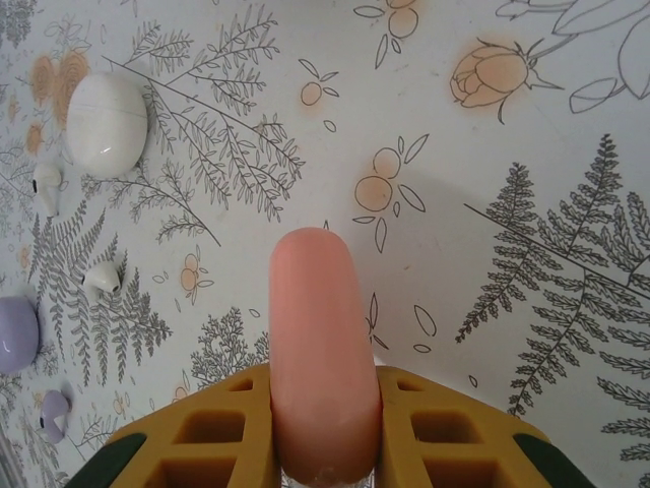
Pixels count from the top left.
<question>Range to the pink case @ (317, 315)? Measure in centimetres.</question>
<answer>7.9 cm.</answer>
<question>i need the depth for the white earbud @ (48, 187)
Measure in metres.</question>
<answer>0.239 m.</answer>
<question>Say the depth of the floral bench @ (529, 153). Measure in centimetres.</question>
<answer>10.0 cm.</answer>
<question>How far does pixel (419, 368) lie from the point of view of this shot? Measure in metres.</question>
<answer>0.116 m.</answer>
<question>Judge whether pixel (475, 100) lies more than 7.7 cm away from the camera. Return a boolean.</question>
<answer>True</answer>
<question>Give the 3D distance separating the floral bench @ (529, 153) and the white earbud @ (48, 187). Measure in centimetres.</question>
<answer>25.9 cm.</answer>
